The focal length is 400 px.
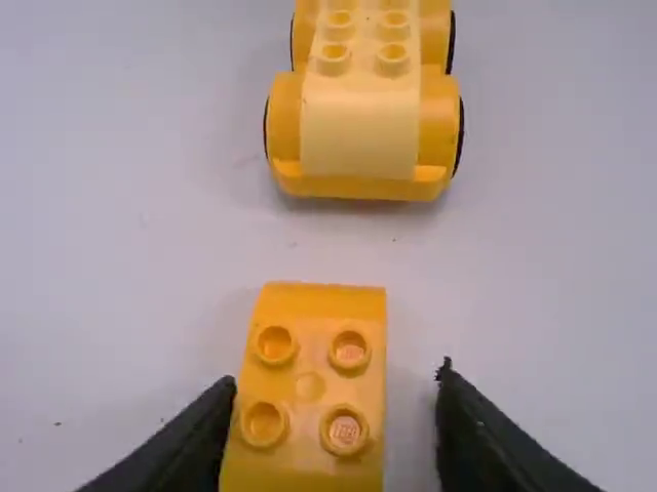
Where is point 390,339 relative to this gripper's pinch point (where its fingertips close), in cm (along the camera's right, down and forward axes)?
(1.4, -1.0, 1.6)

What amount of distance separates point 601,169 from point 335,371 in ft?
0.39

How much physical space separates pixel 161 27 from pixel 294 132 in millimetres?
138

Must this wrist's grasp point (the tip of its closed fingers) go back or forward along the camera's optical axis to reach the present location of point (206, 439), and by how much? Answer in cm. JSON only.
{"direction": "back", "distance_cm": 2.5}

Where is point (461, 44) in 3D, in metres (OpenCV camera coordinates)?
(0.056, -0.093, 0.180)

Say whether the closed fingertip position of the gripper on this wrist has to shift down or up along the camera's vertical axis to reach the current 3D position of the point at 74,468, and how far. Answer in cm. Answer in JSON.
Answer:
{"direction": "down", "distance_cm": 1.9}

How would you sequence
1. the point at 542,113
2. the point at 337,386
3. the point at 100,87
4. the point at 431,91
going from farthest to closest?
1. the point at 100,87
2. the point at 542,113
3. the point at 431,91
4. the point at 337,386

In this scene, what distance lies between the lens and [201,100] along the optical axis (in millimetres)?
167

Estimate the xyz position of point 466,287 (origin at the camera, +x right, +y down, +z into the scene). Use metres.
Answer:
(0.038, 0.011, 0.118)

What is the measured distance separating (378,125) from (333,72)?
0.065 feet

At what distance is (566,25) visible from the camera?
0.604ft

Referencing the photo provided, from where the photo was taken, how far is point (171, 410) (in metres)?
0.10

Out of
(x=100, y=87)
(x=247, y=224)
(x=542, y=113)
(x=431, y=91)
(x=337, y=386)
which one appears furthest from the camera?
(x=100, y=87)

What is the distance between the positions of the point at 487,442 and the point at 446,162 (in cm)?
7.4

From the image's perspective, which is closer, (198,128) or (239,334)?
(239,334)

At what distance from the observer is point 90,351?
11.3 centimetres

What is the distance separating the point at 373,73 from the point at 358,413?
8.6 cm

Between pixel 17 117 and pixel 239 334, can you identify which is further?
pixel 17 117

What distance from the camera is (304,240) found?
0.423 feet

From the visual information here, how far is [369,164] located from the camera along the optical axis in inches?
4.34

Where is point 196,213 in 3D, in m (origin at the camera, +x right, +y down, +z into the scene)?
(-0.048, -0.012, 0.136)

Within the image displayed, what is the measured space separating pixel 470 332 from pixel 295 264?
55mm

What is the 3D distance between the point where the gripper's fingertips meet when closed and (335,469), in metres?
0.02

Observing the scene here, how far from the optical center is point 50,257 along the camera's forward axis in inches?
5.11

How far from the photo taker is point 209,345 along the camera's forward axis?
0.11 meters

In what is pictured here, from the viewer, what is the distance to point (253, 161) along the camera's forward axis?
148mm

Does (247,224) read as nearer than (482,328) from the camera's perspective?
No
